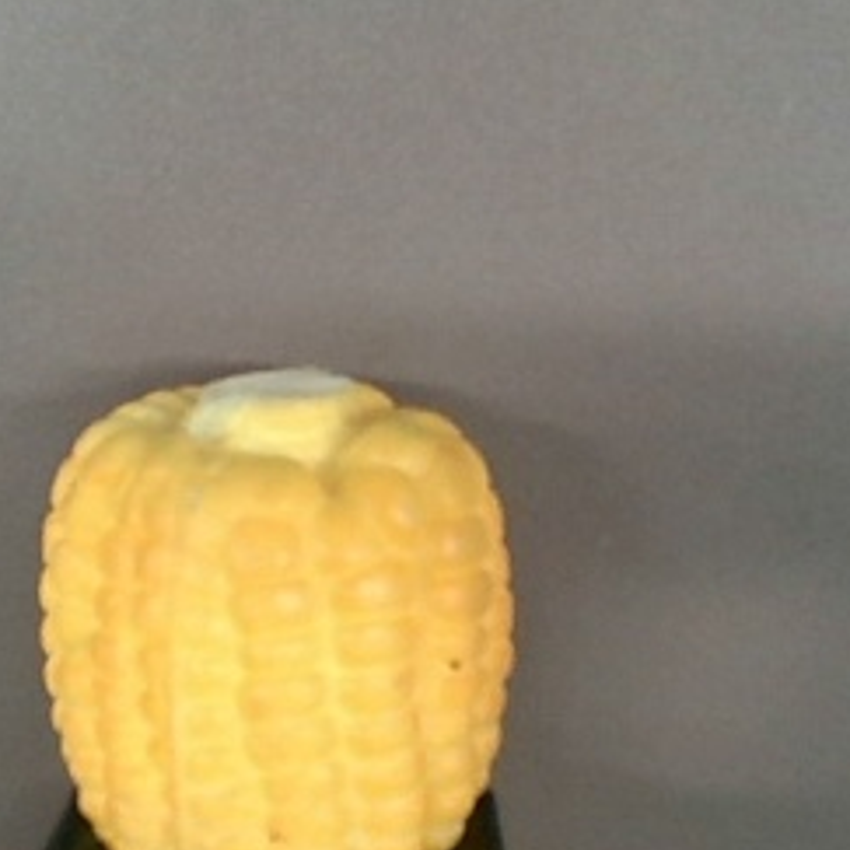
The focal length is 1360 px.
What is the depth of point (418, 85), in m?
0.157
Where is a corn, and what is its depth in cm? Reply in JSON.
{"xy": [274, 543], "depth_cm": 12.8}
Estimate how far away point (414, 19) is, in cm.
15.6
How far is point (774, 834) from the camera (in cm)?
17.2
